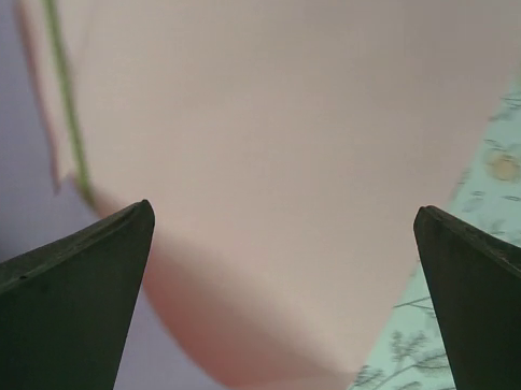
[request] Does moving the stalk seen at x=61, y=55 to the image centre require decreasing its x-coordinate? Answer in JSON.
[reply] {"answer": "no"}
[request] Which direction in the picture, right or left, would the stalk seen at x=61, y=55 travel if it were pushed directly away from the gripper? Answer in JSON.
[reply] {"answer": "left"}
